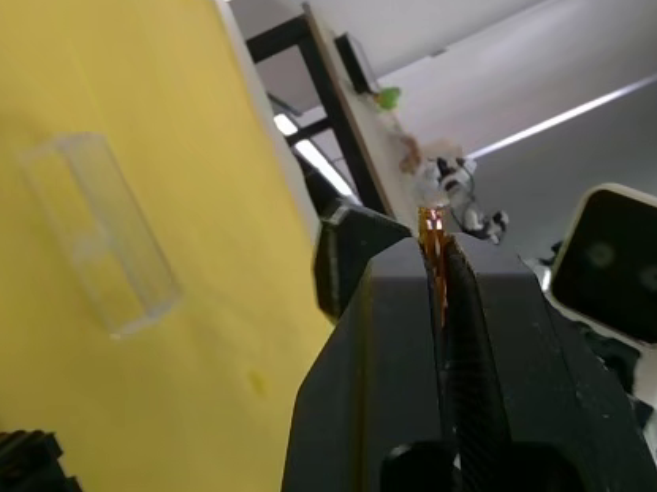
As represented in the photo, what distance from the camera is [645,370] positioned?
7.82 inches

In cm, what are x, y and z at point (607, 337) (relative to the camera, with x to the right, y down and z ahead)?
(9.3, 3.1, 20.4)

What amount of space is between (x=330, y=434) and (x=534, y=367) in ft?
0.072

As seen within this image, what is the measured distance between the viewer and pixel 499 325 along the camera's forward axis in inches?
2.71

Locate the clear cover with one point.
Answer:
(106, 233)

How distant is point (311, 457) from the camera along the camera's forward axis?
0.062 meters

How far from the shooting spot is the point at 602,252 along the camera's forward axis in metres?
0.206

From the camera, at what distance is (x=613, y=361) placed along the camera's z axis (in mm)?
204

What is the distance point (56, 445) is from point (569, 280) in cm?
17.2

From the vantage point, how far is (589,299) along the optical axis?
0.679ft

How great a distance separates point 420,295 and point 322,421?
0.020 metres

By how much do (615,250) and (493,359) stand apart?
6.28 inches

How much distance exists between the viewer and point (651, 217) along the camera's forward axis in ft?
0.648

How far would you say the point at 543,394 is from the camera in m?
0.061

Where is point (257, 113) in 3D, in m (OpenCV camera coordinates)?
(-0.078, -0.143, 0.660)
